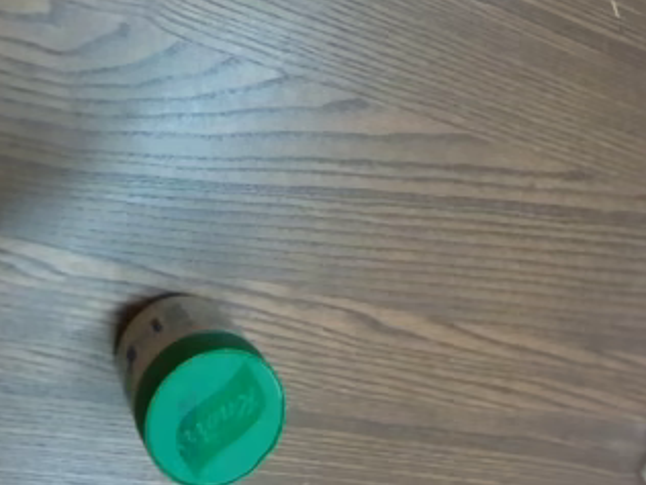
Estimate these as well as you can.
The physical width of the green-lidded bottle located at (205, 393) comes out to 6.0 cm.
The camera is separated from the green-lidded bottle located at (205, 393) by 28.9 cm.
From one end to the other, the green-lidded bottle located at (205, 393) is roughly 9.4 cm.
